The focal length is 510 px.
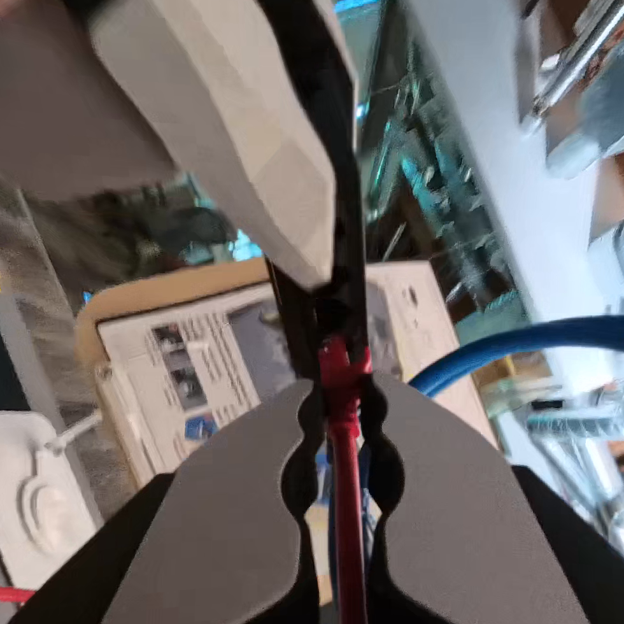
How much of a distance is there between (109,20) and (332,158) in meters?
0.05

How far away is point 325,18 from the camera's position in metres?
0.14

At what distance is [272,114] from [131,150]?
2.7 cm

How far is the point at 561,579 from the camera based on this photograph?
0.07m

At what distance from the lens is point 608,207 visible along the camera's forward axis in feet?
9.82

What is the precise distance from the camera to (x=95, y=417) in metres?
0.48

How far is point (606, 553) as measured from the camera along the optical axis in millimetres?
69

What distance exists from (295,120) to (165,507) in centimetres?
6.9

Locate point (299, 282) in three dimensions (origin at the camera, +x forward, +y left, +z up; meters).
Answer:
(0.110, 0.002, 0.005)

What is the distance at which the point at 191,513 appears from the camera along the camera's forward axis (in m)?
0.08

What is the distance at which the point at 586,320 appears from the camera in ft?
0.40

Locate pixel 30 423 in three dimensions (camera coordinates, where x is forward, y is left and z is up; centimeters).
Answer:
(55.5, 29.8, -12.4)

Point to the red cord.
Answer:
[344, 461]

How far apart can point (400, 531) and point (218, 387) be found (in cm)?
41.5

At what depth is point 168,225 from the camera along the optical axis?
16.123 feet
